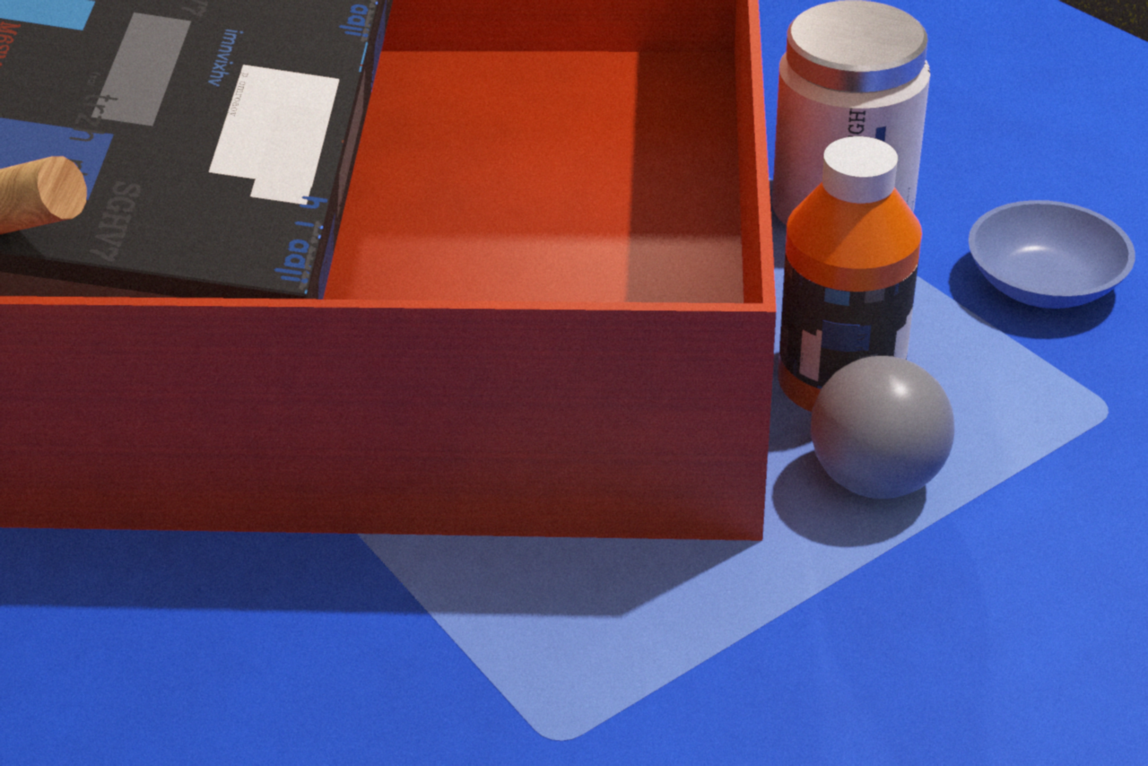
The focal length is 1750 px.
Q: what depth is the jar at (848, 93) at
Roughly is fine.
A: 82 centimeters.
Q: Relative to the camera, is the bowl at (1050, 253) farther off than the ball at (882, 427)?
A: Yes.
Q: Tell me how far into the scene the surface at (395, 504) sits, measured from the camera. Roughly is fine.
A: 72 centimeters.
